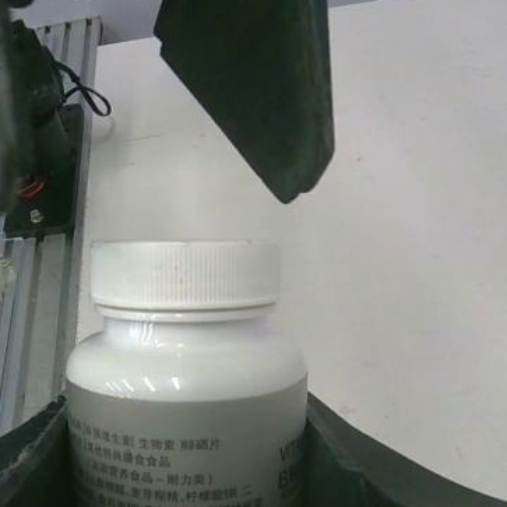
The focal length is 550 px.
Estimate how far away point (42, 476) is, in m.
0.095
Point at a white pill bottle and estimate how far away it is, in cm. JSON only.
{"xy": [186, 454], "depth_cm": 9.4}
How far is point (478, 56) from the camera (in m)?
0.593
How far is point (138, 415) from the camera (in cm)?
9.4
